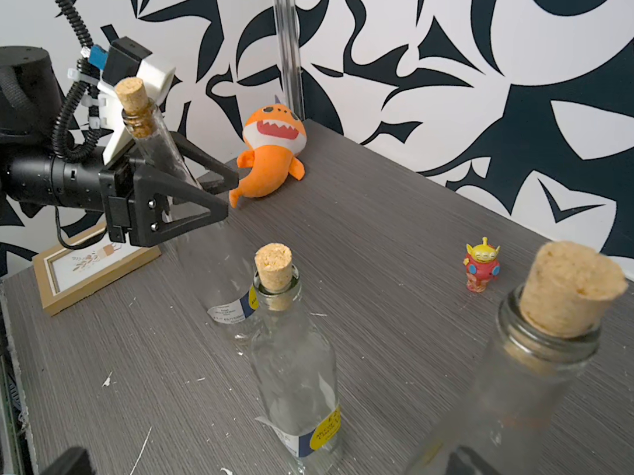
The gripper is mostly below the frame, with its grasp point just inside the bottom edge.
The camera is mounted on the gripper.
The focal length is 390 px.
the cork at x=573, y=285 distance from fingertips:
0.093 m
claw alignment to the bottle at x=542, y=346:
Right by 0.083 m, up by 0.005 m
TCP approach offset of the bottle at x=542, y=346:
0.034 m
the yellow label at x=328, y=429 distance along gripper axis:
0.165 m
